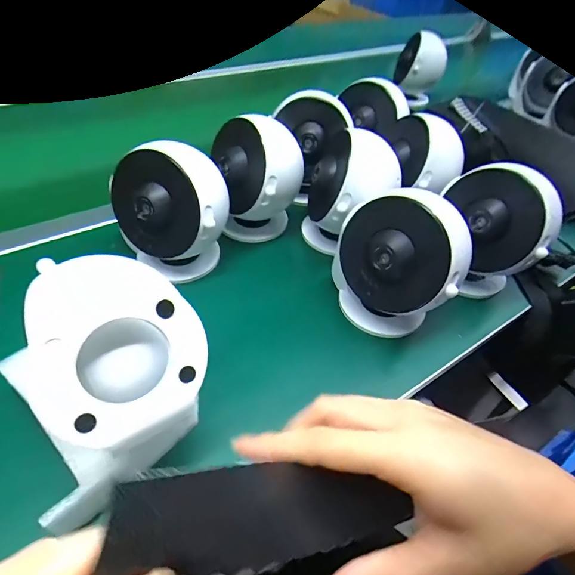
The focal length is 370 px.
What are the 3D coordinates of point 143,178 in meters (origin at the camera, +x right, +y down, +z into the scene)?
(-0.128, -0.097, 0.333)

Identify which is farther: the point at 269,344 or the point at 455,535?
the point at 269,344

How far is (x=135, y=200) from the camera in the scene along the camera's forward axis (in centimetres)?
33.6

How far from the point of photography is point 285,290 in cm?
41.7

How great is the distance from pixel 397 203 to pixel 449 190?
0.369ft

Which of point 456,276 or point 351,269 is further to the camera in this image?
point 351,269

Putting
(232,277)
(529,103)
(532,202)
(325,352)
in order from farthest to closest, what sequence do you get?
(529,103)
(232,277)
(325,352)
(532,202)

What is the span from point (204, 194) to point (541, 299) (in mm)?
368

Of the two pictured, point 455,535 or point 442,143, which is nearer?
point 455,535

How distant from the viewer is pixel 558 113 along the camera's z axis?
642 mm

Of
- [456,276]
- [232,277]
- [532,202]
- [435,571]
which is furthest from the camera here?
[232,277]

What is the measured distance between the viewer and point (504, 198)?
341 millimetres

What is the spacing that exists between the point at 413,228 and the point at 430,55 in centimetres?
58.9

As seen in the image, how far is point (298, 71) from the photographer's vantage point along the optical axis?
872mm

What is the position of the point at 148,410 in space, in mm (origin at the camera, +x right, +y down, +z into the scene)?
(-76, 67, 204)

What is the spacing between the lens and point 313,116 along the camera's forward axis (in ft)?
1.457

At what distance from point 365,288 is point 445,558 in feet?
0.717

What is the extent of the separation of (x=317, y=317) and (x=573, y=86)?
568 millimetres

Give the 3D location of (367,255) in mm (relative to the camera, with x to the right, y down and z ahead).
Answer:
(70, -28, 327)

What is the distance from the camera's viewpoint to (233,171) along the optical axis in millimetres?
389

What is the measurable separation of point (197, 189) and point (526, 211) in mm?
289

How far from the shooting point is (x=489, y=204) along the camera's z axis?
13.71 inches

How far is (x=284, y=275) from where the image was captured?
42.1 centimetres
